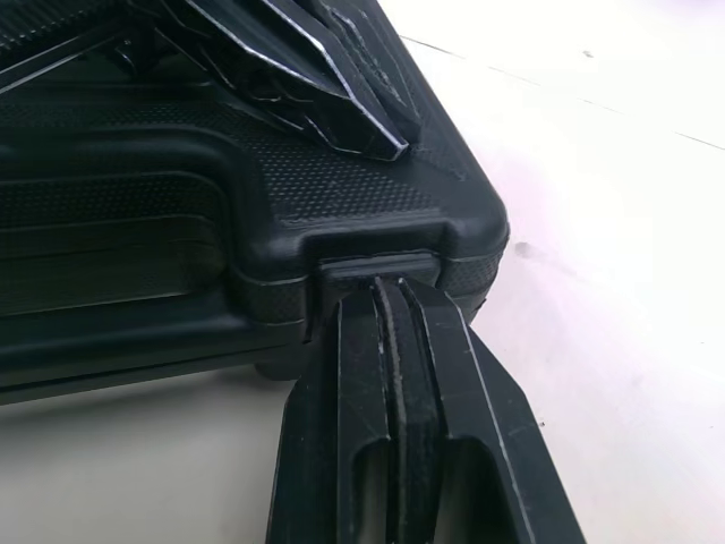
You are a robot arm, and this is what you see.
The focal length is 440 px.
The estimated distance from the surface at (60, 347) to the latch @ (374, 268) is seven centimetres.
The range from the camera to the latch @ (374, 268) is nine centimetres.
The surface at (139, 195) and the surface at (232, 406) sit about six centimetres from each other.
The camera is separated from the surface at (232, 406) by twelve centimetres.
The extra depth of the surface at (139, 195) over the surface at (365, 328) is four centimetres.
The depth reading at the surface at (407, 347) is seven centimetres.
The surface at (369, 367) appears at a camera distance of six centimetres.
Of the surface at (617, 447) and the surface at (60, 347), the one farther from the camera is the surface at (617, 447).
